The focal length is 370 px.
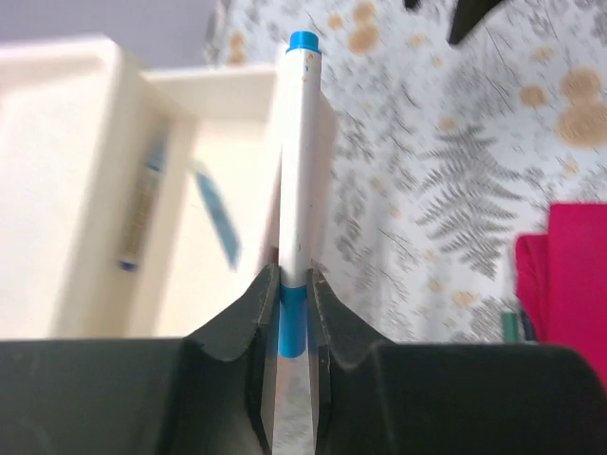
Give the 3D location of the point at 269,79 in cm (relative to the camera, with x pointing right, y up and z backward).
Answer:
(-1.7, 9.7, -23.8)

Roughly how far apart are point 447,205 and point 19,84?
0.42 meters

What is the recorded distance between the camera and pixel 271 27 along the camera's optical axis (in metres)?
0.54

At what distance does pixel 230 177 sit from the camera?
30.5 cm

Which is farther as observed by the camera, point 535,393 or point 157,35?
point 157,35

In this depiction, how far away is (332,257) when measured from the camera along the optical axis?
16.73 inches

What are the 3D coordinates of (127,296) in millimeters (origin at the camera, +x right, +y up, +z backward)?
(-145, -56, -318)

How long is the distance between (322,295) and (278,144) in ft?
0.41

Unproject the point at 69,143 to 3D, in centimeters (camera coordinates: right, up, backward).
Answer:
(-17.5, 6.7, -28.4)

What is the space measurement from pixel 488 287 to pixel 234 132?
0.27 metres

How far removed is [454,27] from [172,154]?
0.25 meters

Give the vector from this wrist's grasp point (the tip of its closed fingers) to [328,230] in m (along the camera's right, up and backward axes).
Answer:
(0.039, 0.018, -0.285)

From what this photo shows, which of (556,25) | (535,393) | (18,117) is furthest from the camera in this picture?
(556,25)

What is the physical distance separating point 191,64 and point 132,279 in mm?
409

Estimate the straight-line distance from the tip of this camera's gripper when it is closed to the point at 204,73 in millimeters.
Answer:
175

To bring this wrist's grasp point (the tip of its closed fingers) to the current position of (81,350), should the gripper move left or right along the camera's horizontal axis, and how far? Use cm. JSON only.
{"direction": "left", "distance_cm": 1.8}

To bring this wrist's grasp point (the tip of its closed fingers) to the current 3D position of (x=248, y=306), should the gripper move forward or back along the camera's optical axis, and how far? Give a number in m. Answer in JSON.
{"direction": "back", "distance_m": 0.049}

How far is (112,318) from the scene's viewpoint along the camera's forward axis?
0.31m

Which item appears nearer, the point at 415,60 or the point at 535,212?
the point at 535,212

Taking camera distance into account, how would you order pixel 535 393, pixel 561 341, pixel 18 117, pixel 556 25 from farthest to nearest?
pixel 556 25 > pixel 18 117 > pixel 561 341 > pixel 535 393

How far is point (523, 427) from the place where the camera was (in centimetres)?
2.9

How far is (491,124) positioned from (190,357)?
1.366 feet

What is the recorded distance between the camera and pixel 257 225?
210 millimetres

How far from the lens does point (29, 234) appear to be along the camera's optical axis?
282 mm

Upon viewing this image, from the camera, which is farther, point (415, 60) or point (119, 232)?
point (415, 60)

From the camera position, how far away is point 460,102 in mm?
394

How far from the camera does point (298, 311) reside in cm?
14.3
